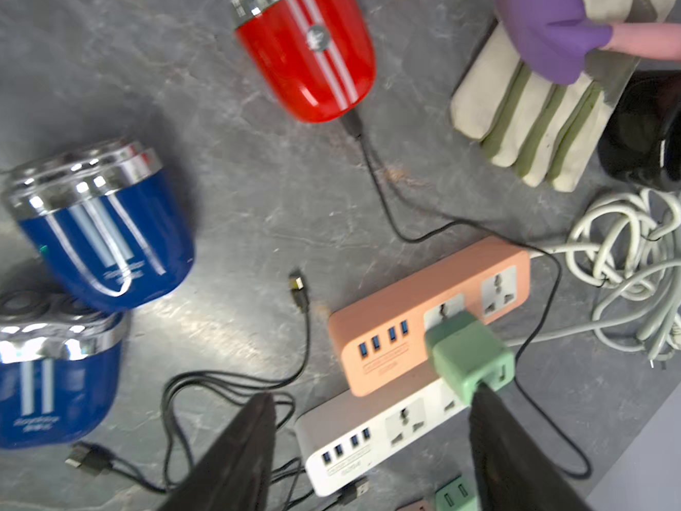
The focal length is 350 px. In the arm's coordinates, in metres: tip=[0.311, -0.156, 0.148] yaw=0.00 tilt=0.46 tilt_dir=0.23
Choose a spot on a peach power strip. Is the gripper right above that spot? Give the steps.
Peach power strip: pixel (381, 369)
Spot straight below the gripper: (269, 230)
Offset right in the picture ~ 0.059 m
Offset up in the picture ~ -0.096 m
Picture right, in the arm's axes = (cos(yaw), sin(yaw)) = (cos(0.00), sin(0.00)) = (1.000, 0.000)
Picture up, in the arm's axes = (-sin(yaw), cos(yaw)) = (0.000, 1.000)
Move = offset right * picture right + offset up * picture up = 0.059 * (1.000, 0.000) + (-0.096) * (0.000, 1.000) = (0.059, -0.096) m
Target = tip + move = (0.311, -0.156) + (0.059, -0.096) = (0.370, -0.252) m
Distance to move = sqrt(0.059**2 + (-0.096)**2) = 0.113 m
Lined up (within 0.02 m)? 0.113 >= 0.02, so no
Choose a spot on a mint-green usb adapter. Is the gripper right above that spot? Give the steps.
Mint-green usb adapter: pixel (465, 354)
Spot straight below the gripper: (269, 230)
Offset right in the picture ~ 0.102 m
Offset up in the picture ~ -0.074 m
Picture right, in the arm's axes = (cos(yaw), sin(yaw)) = (cos(0.00), sin(0.00)) = (1.000, 0.000)
Picture up, in the arm's axes = (-sin(yaw), cos(yaw)) = (0.000, 1.000)
Move = offset right * picture right + offset up * picture up = 0.102 * (1.000, 0.000) + (-0.074) * (0.000, 1.000) = (0.102, -0.074) m
Target = tip + move = (0.311, -0.156) + (0.102, -0.074) = (0.413, -0.230) m
Distance to move = sqrt(0.102**2 + (-0.074)**2) = 0.126 m
Lined up (within 0.02 m)? 0.126 >= 0.02, so no
